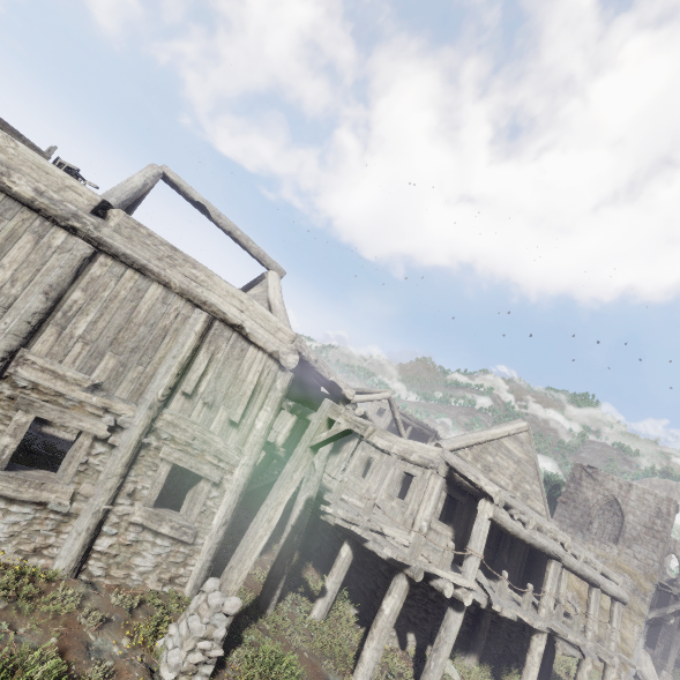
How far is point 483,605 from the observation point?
9952 millimetres

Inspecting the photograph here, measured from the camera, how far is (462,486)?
43.3ft

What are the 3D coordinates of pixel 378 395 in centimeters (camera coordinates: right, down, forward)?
(241, 348, 2307)

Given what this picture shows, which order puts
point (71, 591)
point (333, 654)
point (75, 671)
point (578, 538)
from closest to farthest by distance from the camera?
point (75, 671)
point (71, 591)
point (333, 654)
point (578, 538)

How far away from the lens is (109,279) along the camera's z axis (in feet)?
22.5

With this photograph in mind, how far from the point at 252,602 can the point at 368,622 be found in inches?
171

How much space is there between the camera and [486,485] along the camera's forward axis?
11053 millimetres

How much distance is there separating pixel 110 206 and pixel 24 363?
10.6ft

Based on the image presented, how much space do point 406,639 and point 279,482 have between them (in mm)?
8953

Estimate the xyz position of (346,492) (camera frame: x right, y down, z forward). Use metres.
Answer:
(0.30, 6.18, 15.01)

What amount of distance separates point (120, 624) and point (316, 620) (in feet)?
18.1

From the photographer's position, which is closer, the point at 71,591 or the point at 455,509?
the point at 71,591

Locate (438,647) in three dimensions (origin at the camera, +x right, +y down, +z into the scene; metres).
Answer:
(2.49, 7.77, 9.36)

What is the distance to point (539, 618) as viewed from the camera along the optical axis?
1148 cm

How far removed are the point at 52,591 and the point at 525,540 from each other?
476 inches

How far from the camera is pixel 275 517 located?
6.53m

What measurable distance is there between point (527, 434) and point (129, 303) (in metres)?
15.5

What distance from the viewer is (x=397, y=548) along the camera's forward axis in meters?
10.2

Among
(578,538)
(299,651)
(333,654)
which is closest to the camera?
(299,651)

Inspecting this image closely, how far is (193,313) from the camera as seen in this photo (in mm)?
7711

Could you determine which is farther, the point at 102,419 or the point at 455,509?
the point at 455,509

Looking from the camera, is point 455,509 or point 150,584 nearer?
point 150,584

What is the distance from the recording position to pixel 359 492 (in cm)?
1460
